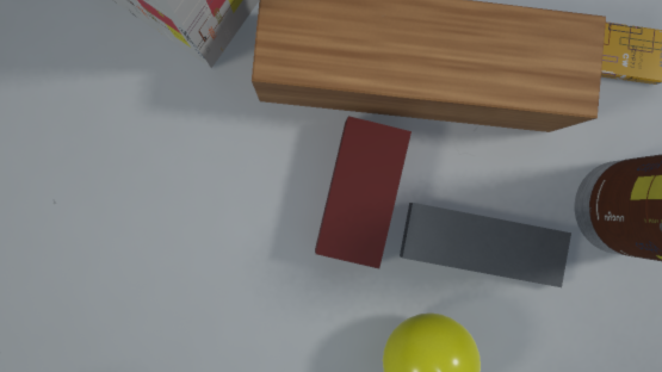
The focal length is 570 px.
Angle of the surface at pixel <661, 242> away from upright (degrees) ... 0
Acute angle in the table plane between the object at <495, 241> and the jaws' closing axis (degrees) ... 10
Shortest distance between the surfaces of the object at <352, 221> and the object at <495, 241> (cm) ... 1
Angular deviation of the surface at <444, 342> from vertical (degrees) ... 53
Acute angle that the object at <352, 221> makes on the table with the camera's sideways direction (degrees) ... 77
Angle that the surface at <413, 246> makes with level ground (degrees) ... 0
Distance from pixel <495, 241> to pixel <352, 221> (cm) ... 7
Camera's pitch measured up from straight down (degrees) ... 3
